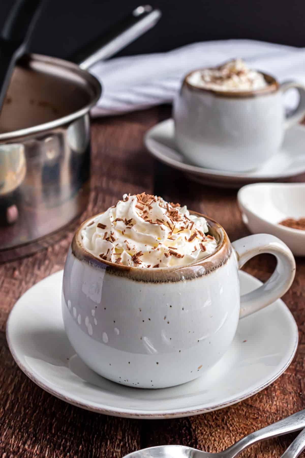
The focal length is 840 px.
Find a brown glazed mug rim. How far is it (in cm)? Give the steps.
Location: (159, 272)
Edges: (75, 257), (229, 257)
Span in the image = 229 - 75 = 154 px
True span ≈ 7.9 cm
Depth = focal length × true span / span in the image = 840 × 7.9 / 154 = 43.1 cm
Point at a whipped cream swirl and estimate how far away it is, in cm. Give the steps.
Location: (148, 233)
Edges: (81, 231), (214, 238)
Span in the image = √((214 - 81)² + (238 - 231)²) = 133 px
True span ≈ 7.2 cm
Depth = focal length × true span / span in the image = 840 × 7.2 / 133 = 45.5 cm
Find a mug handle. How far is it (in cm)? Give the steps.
Location: (275, 278)
Edges: (263, 308), (266, 233)
Span in the image = √((266 - 263)² + (308 - 233)²) = 75 px
True span ≈ 4.2 cm
Depth = focal length × true span / span in the image = 840 × 4.2 / 75 = 47.0 cm
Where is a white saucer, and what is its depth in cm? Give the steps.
Location: (107, 396)
Edges: (11, 351), (285, 367)
Span in the image = √((285 - 11)² + (367 - 351)²) = 274 px
True span ≈ 15.1 cm
Depth = focal length × true span / span in the image = 840 × 15.1 / 274 = 46.3 cm
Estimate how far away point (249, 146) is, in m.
0.721
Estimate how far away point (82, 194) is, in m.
0.652
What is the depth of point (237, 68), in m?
0.746
